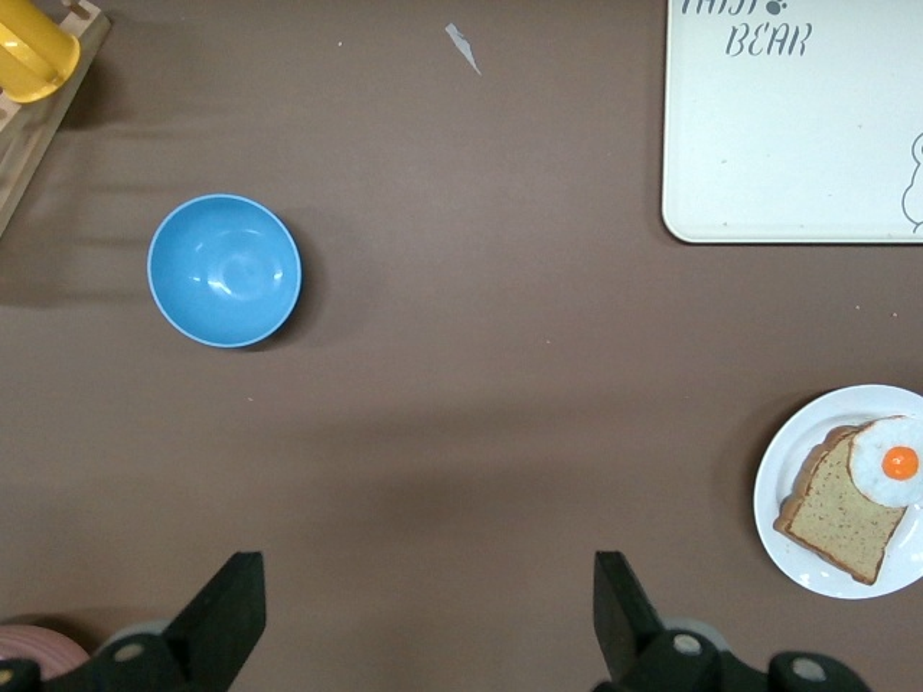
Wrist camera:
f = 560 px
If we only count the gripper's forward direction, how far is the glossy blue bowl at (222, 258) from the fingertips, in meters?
0.372 m
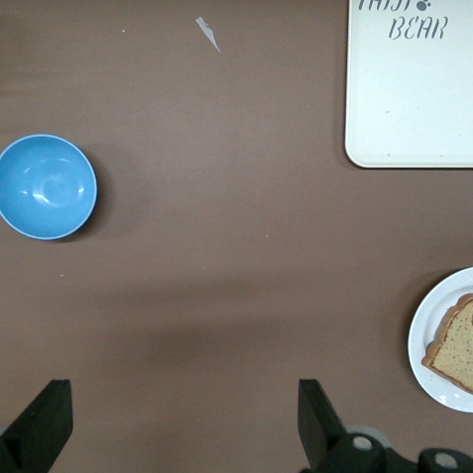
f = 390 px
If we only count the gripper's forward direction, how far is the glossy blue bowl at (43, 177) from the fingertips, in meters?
0.372 m
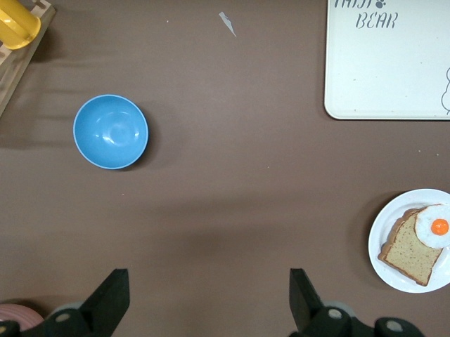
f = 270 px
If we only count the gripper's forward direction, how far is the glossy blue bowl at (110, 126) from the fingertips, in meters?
0.372 m
